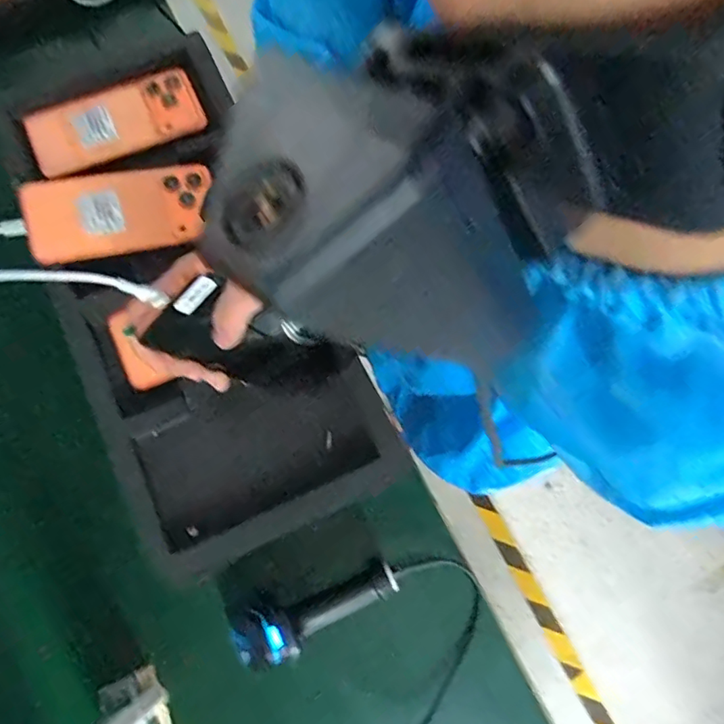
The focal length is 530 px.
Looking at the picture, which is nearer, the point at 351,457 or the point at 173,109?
the point at 351,457

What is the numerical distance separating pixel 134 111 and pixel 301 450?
1.245 feet

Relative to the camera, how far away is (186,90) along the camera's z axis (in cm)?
53.7

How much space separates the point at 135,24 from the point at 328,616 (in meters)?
0.810

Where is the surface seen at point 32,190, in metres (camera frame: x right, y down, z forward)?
(-0.289, -0.149, 0.463)

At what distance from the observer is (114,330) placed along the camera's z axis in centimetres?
44.6

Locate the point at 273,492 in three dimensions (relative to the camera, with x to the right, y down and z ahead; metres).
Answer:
(-0.080, 0.118, 0.469)

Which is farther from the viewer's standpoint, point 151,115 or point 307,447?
point 151,115

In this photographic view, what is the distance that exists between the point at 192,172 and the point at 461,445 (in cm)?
40.1

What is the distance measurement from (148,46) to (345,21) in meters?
0.608

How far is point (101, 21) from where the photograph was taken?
0.719 m

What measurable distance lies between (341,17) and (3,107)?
61.1cm

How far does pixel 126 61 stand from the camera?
77.6 cm

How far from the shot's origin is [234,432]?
0.463 metres

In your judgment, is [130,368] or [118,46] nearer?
[130,368]

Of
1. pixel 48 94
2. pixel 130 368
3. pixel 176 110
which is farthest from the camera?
pixel 48 94

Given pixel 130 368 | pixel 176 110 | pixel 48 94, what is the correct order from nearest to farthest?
pixel 130 368, pixel 176 110, pixel 48 94

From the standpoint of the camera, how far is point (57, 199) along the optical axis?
0.464 meters

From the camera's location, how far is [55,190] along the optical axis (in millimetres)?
467

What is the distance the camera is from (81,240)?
0.464m

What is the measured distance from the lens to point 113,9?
72.2 cm

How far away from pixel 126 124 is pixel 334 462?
0.397 m

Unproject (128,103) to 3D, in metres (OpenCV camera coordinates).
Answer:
(-0.234, -0.258, 0.536)
